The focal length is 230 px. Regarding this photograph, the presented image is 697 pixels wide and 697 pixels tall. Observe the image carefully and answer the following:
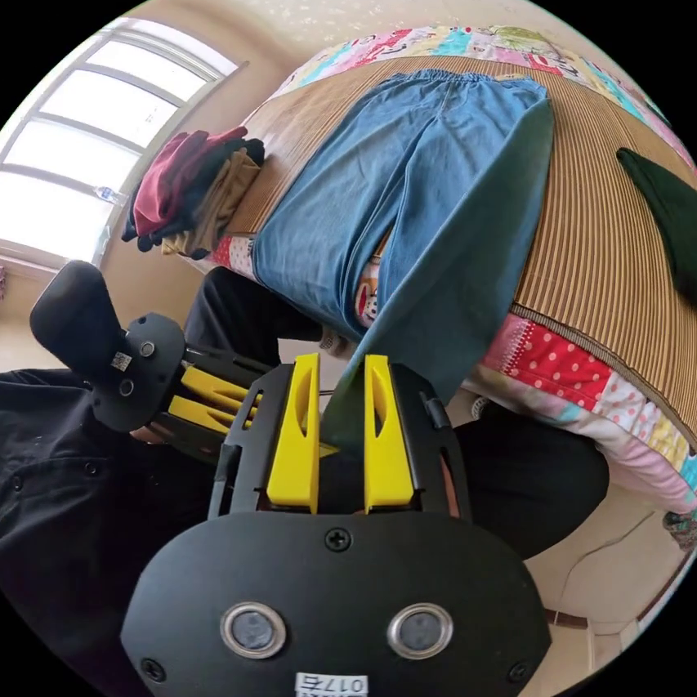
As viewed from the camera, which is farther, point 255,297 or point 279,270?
point 255,297

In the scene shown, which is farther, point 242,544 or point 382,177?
point 382,177

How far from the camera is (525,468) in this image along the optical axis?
0.175 meters

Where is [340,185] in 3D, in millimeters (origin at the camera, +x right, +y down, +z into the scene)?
(-10, -259, 314)

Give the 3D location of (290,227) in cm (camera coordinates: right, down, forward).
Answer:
(-9.3, -20.0, 34.2)

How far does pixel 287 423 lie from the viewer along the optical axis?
0.077 meters

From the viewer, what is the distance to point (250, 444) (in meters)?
0.068

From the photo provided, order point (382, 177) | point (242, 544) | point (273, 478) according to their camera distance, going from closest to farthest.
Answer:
1. point (242, 544)
2. point (273, 478)
3. point (382, 177)

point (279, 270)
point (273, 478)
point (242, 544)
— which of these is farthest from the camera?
point (279, 270)

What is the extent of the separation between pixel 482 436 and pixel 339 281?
0.894 feet

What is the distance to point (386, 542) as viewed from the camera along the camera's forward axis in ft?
0.134

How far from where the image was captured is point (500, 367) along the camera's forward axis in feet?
0.681

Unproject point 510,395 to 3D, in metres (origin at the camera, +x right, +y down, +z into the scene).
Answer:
(0.183, 0.050, 0.217)

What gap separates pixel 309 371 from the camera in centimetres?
10.2

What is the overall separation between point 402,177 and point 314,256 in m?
0.169

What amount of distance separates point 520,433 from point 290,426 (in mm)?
276

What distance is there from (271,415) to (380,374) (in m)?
0.050

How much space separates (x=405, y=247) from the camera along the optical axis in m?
0.249

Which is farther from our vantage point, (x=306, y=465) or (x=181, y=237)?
(x=181, y=237)

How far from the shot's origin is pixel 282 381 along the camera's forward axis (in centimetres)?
9.5

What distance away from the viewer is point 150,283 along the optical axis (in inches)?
41.53

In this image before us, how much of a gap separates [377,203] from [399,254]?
0.092 m
